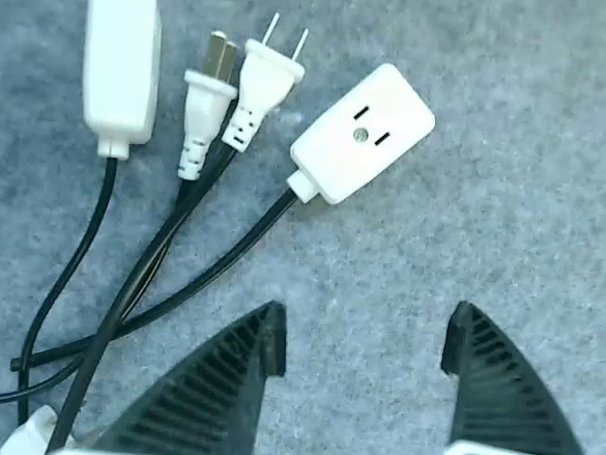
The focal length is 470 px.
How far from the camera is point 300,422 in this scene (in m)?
0.187

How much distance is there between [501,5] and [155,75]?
13.8cm

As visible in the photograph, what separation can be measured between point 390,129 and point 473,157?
44 mm

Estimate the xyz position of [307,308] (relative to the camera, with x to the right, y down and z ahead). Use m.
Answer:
(0.002, 0.032, 0.186)

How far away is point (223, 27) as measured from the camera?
0.610ft

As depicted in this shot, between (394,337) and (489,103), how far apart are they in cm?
10.2

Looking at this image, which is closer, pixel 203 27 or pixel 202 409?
pixel 202 409

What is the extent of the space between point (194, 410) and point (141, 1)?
134 millimetres

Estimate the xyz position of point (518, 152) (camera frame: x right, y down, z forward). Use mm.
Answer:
(88, -30, 187)

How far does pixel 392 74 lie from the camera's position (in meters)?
0.165

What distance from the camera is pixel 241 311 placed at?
186 millimetres

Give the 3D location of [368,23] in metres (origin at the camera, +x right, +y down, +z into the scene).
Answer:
(0.026, -0.081, 0.186)

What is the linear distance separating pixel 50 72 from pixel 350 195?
12.6cm

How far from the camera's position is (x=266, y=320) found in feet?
0.386

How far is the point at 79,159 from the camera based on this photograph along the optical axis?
0.610ft

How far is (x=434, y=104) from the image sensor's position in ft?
0.612

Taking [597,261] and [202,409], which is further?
[597,261]

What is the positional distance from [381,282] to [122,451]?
0.125 meters

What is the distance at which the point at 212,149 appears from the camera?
18.3cm

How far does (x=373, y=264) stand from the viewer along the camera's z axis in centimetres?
18.6

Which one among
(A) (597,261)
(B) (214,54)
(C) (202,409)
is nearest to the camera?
(C) (202,409)

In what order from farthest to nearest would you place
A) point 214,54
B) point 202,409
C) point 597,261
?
point 597,261, point 214,54, point 202,409

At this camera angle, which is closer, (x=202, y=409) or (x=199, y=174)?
(x=202, y=409)
